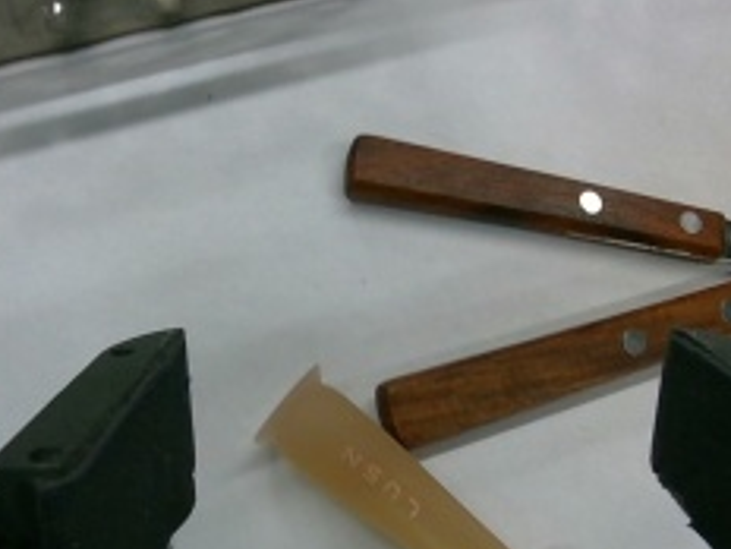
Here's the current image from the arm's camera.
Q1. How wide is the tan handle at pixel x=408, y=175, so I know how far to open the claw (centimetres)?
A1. 1.4

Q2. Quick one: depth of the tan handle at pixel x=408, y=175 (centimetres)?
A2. 16.8

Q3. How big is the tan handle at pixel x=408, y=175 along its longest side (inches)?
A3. 3.9

